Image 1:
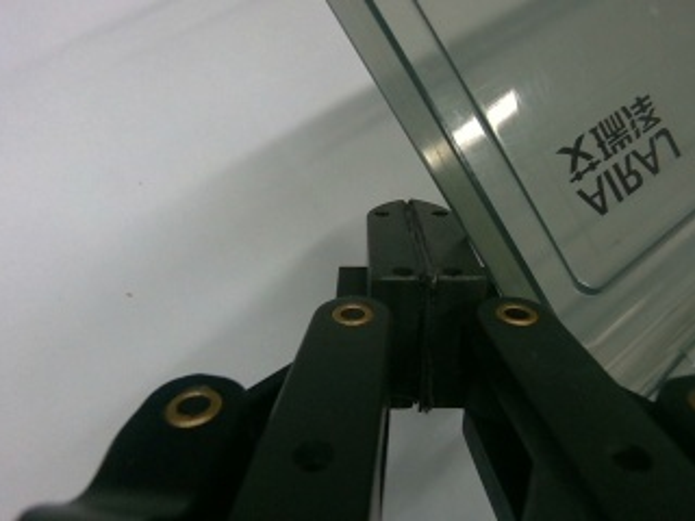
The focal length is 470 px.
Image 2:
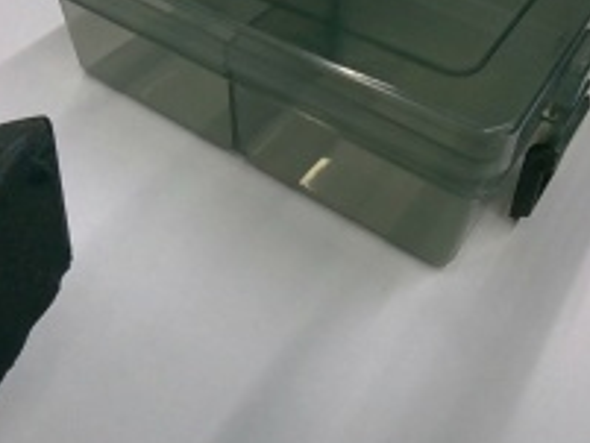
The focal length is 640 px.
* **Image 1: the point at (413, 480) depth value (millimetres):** 102
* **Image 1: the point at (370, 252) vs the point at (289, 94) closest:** point at (370, 252)
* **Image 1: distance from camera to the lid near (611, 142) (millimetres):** 123
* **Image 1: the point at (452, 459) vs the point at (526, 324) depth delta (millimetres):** 31
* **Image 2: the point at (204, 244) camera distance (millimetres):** 160
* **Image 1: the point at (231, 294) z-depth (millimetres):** 119
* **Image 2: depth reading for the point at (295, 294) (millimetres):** 151
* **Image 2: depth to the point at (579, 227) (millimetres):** 164
